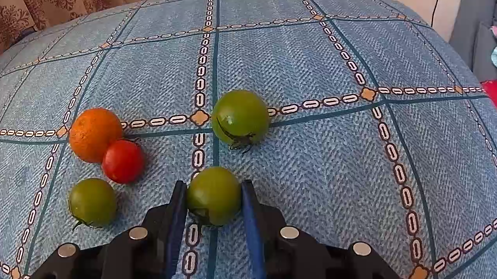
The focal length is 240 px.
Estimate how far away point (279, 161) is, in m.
0.139
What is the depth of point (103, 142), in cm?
14.1
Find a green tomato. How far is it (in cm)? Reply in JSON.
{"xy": [215, 193], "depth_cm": 10.7}
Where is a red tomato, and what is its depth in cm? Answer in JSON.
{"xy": [123, 160], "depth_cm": 13.3}
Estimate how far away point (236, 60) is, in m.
0.201
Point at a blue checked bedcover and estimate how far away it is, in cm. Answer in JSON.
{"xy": [386, 145], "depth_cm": 12.7}
